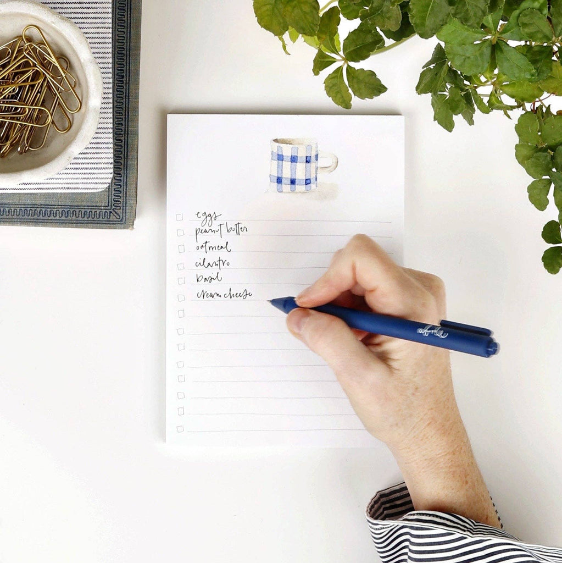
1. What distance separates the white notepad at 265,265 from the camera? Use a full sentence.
The white notepad at 265,265 appears at a camera distance of 483 mm.
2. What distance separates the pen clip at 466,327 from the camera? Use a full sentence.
The pen clip at 466,327 appears at a camera distance of 417 mm.
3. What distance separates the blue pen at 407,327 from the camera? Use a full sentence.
The blue pen at 407,327 appears at a camera distance of 408 mm.
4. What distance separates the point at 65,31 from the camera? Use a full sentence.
The point at 65,31 appears at a camera distance of 401 mm.
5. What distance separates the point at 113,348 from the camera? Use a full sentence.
The point at 113,348 appears at a camera distance of 482 mm.
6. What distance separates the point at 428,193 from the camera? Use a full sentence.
The point at 428,193 appears at a camera distance of 490 mm.
